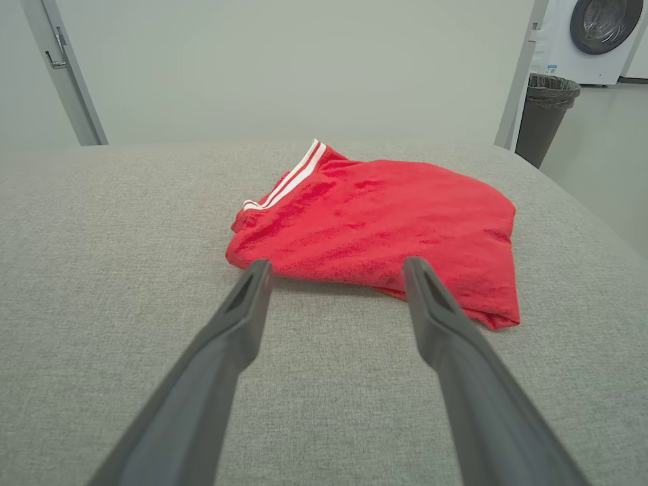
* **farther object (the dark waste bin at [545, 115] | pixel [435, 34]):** the dark waste bin at [545, 115]
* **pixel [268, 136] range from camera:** 30.1 in
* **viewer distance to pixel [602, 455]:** 6.4 in
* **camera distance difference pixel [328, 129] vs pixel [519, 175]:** 14.1 in
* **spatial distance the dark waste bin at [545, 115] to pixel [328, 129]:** 34.0 in
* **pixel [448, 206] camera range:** 10.3 in
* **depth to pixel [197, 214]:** 11.5 in
